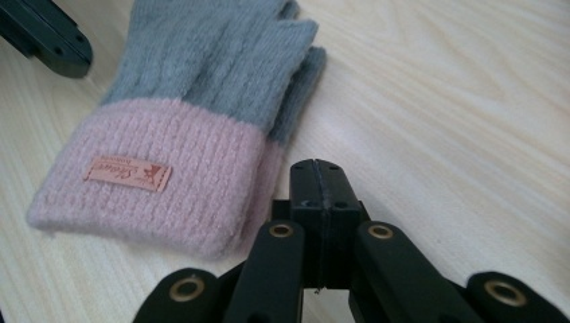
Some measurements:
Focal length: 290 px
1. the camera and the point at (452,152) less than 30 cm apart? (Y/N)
Y.
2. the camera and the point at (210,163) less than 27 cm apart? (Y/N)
Y.
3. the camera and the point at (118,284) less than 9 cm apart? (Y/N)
N.
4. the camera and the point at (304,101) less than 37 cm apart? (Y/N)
Y.
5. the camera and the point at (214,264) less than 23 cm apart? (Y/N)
Y.
